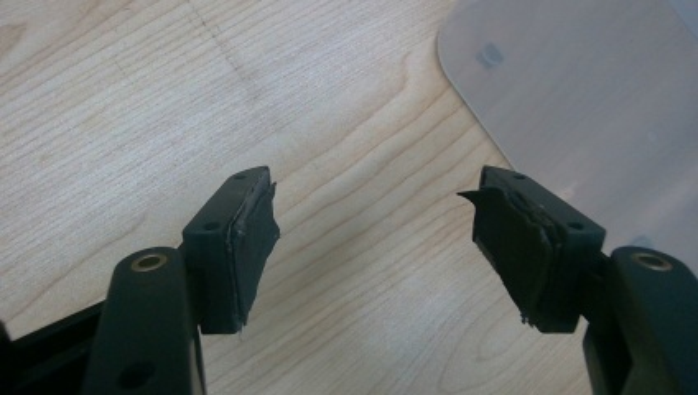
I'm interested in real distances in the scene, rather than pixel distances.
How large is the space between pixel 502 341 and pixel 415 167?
86 millimetres

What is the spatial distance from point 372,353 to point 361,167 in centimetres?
7.9

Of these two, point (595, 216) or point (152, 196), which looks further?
point (595, 216)

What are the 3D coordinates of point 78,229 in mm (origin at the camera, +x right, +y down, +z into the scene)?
(-106, 12, 138)

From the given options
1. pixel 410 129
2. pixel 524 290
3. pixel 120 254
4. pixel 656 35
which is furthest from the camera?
pixel 656 35

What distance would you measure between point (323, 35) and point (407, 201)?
0.086 m

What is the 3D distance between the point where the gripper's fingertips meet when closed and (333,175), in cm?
4.8

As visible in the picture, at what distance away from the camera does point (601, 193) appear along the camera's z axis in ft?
0.568

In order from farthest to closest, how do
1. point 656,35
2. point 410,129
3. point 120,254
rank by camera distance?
point 656,35, point 410,129, point 120,254

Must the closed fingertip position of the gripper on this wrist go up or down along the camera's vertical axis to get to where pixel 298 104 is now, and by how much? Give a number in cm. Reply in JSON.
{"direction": "up", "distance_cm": 4.9}

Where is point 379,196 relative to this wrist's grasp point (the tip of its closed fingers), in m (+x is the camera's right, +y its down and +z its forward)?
(0.004, -0.008, 0.044)

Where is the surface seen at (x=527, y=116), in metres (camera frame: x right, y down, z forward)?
(0.087, -0.040, 0.173)

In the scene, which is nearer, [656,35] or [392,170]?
[392,170]

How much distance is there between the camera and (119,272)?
0.067 m

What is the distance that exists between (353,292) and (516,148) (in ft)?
0.335

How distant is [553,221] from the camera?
0.077 meters

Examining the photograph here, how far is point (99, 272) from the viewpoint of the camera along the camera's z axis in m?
0.137

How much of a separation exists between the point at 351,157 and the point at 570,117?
113 millimetres

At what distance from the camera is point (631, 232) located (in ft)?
0.565

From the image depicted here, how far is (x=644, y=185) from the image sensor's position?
0.582 feet

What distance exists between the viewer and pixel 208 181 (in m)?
0.148

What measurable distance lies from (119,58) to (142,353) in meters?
0.144

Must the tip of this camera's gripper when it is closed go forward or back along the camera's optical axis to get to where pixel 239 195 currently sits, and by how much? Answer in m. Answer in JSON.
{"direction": "back", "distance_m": 0.025}

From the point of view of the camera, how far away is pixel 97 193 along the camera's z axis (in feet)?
0.463

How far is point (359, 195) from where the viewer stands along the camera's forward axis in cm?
15.6

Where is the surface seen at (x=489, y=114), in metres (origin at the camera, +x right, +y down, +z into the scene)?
(0.067, -0.040, 0.170)
